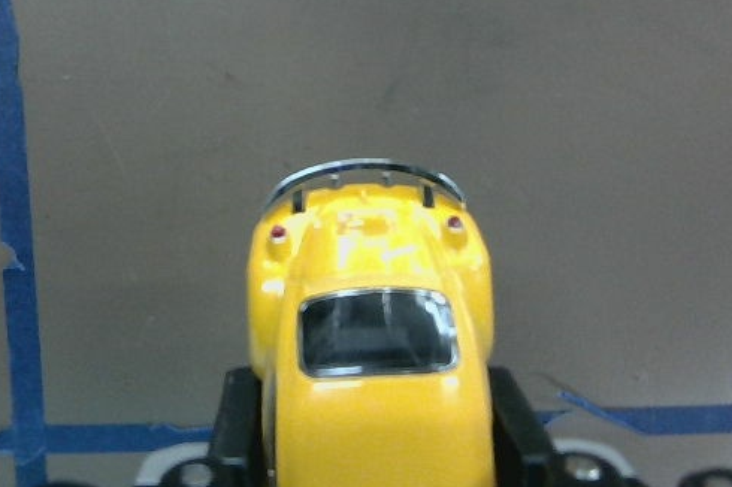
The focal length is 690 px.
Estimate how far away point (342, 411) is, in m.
0.109
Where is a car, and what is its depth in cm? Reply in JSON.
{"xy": [371, 354], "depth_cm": 11.3}
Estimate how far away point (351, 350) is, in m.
0.114
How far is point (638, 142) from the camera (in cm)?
21.2
